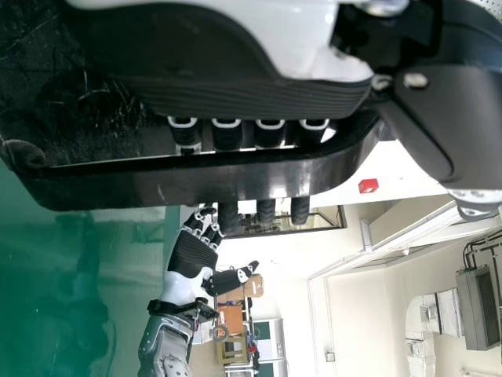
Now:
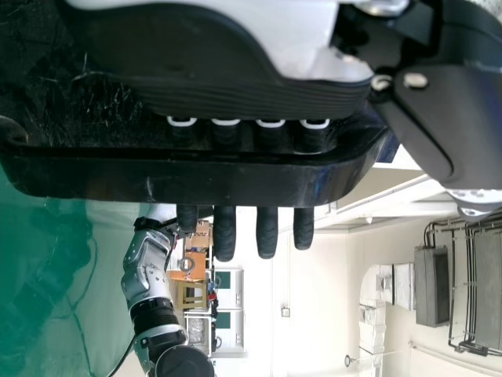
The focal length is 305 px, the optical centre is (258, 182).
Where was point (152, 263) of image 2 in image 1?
[171, 354]
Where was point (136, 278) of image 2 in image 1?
[154, 374]
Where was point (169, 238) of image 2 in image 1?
[188, 321]
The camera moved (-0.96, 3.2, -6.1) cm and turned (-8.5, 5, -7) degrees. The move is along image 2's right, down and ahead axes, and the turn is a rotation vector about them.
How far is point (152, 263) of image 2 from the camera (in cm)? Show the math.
In image 1: (171, 354)
Lens distortion: too large to triangulate
Depth ≈ 41.0 cm
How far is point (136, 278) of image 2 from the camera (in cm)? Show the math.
In image 1: (154, 374)
Lens distortion: too large to triangulate
Depth ≈ 38.1 cm
